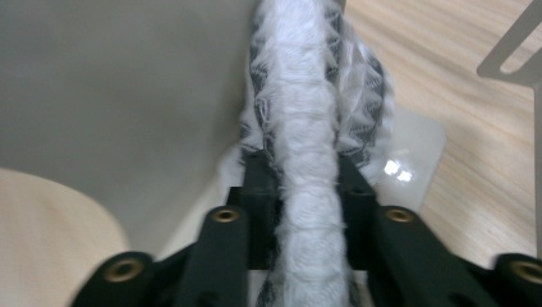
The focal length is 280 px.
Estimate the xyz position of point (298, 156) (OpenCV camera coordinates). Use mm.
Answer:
(7, 1, 74)

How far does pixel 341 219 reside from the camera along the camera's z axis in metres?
0.071

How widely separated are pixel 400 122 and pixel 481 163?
3.9 centimetres

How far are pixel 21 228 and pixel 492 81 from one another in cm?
24.1

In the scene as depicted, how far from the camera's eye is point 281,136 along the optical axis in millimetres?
76

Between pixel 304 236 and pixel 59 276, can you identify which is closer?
pixel 304 236

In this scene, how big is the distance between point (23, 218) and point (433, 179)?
0.616ft

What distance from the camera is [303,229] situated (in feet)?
0.219

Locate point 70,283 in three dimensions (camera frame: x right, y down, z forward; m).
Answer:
(-0.082, 0.054, 0.114)

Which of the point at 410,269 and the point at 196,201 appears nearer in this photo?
the point at 410,269

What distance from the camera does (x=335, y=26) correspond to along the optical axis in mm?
86

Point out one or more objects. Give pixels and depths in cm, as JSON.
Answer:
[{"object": "cloth", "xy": [307, 96], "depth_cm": 7.8}, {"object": "pale plate", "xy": [412, 152], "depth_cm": 12.9}]

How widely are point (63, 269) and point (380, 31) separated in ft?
0.659

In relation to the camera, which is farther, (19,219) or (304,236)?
(19,219)

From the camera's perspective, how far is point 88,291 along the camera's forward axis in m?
0.050

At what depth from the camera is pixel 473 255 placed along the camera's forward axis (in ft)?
0.356

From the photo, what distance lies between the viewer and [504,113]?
135 mm

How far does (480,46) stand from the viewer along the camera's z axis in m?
0.154
